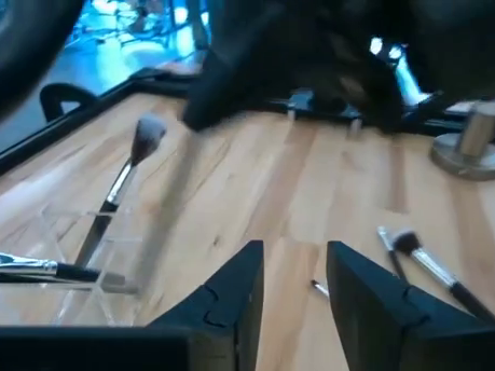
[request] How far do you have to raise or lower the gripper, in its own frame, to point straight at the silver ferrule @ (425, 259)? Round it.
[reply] down: 0.11 meters
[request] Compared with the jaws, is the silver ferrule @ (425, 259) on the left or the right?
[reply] right
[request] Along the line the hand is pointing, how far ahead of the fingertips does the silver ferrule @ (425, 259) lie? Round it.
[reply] 0.20 meters
